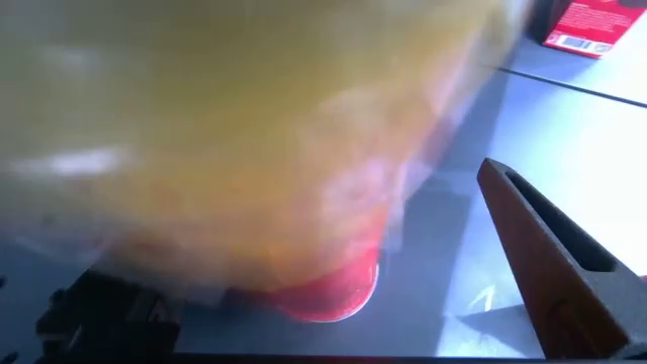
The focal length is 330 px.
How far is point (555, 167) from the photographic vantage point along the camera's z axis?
23.8cm

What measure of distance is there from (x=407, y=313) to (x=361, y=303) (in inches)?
1.13

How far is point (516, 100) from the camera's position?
0.881 ft

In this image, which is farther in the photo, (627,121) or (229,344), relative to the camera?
(627,121)

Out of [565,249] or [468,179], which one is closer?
[565,249]

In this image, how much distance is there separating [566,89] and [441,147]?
123 millimetres

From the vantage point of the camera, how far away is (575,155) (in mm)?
241

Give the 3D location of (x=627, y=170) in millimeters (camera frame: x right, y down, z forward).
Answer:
(216, -12, 231)

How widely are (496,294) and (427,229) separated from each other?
0.186 feet

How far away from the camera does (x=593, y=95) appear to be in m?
0.27

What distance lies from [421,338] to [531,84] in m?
0.23

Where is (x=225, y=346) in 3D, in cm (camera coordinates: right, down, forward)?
(-5.7, 9.3, 19.3)

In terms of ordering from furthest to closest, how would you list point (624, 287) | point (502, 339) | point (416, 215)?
point (416, 215), point (502, 339), point (624, 287)

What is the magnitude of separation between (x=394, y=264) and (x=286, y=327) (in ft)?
0.26

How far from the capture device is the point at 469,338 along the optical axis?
7.48 inches

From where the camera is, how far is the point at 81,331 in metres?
0.06

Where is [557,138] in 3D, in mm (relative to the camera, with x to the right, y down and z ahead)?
(179, -38, 249)

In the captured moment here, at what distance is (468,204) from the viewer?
0.752 feet

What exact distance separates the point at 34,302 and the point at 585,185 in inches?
12.29

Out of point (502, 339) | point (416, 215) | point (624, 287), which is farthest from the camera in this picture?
point (416, 215)

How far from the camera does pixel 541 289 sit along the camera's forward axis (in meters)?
0.09

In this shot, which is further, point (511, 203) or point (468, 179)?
point (468, 179)

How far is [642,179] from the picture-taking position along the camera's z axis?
0.23m
